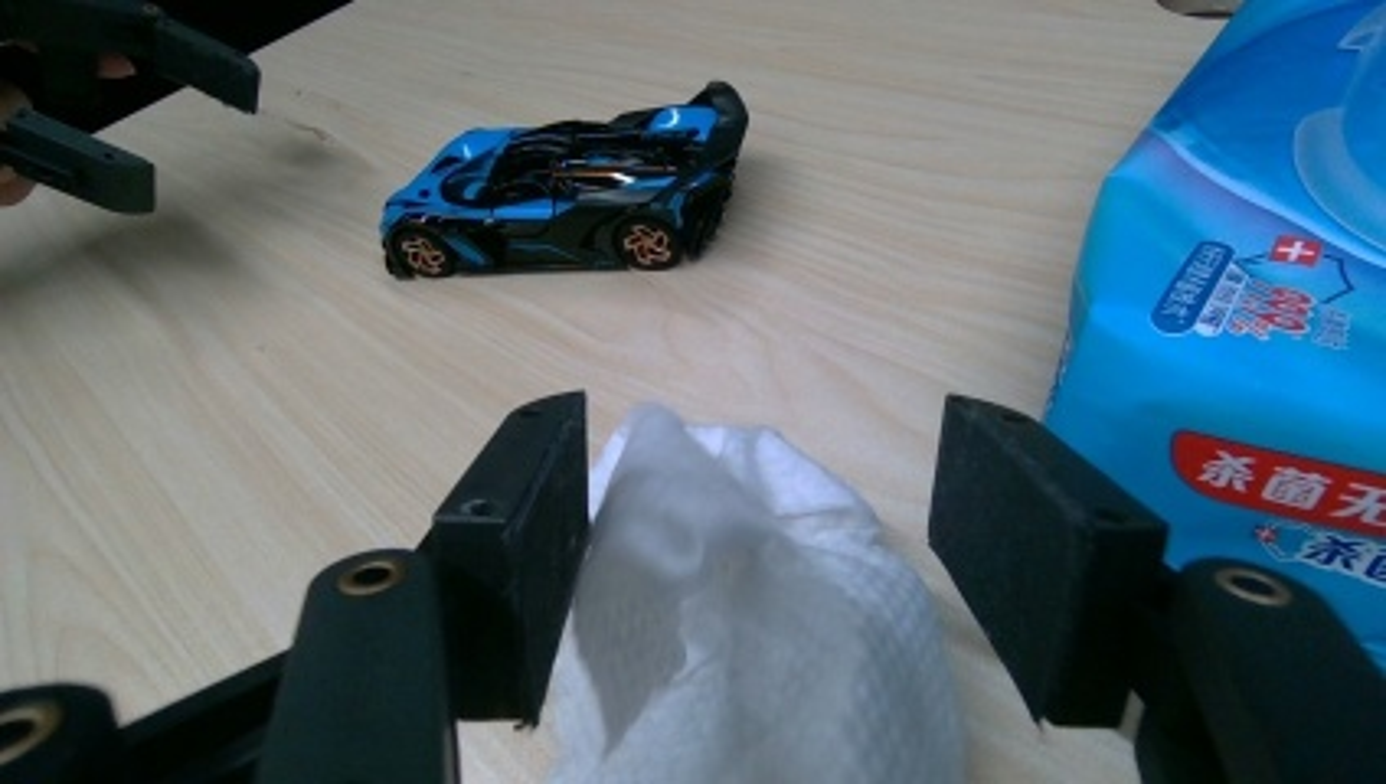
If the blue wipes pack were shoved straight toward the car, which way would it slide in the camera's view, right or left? Left
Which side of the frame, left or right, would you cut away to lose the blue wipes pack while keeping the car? Right
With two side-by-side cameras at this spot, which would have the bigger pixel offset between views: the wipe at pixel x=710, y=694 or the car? The wipe
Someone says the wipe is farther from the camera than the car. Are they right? No
